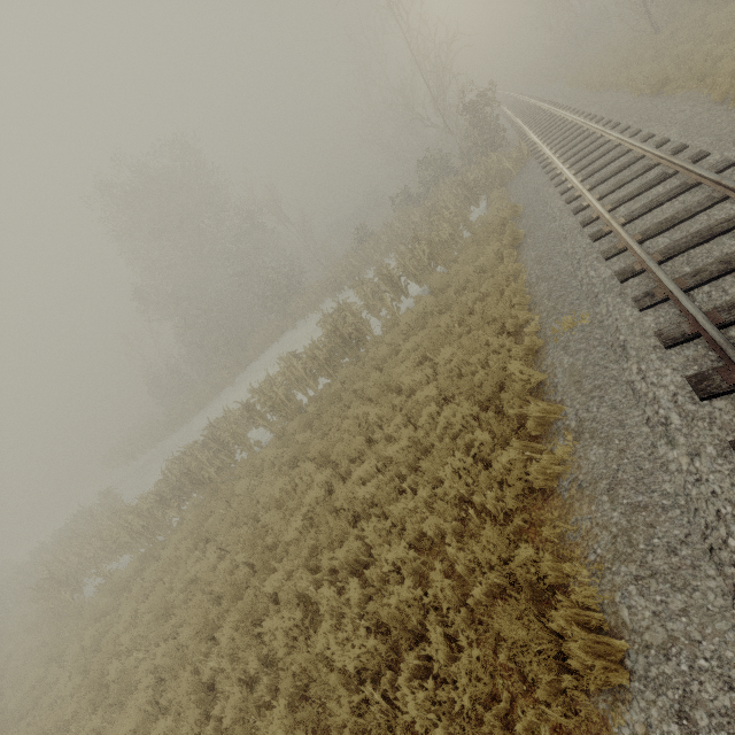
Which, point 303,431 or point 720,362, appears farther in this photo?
point 303,431

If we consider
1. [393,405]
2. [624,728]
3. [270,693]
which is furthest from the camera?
[393,405]

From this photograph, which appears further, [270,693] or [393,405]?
[393,405]

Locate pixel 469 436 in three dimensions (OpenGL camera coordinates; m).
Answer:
(1.90, -1.30, -6.86)

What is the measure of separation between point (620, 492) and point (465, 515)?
2.36m

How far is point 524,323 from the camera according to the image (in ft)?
27.6

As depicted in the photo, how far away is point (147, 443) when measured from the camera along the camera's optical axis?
33125 millimetres

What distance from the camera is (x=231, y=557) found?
948cm

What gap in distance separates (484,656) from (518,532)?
1.58 meters

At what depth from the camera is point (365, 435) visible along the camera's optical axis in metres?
9.75

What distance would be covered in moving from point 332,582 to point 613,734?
4827 mm

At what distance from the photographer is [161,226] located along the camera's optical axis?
98.1 ft

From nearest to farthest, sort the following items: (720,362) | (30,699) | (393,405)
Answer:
(720,362), (393,405), (30,699)

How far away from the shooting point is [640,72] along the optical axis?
16.3 m

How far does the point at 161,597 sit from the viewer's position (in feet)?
34.6

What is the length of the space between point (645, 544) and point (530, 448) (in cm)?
219

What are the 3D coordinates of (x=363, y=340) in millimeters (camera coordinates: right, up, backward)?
(-161, 1084, -14758)

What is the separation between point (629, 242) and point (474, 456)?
16.1ft

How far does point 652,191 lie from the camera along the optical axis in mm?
8039

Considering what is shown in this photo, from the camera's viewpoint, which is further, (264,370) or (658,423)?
(264,370)

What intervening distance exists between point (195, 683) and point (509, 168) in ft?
67.8

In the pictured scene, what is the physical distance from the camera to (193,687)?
22.3ft
